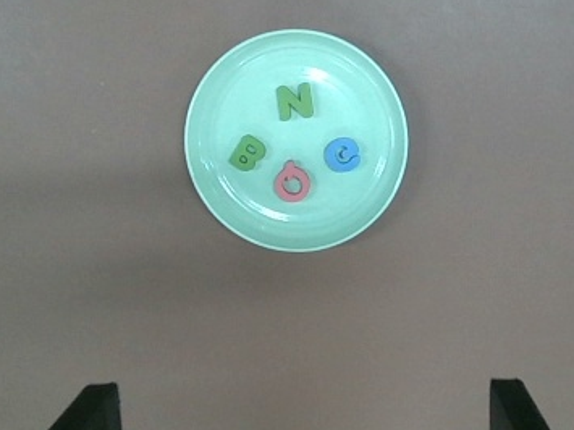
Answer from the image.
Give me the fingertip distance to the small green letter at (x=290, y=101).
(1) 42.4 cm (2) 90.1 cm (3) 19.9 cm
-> 1
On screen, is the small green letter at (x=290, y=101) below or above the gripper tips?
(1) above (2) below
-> 1
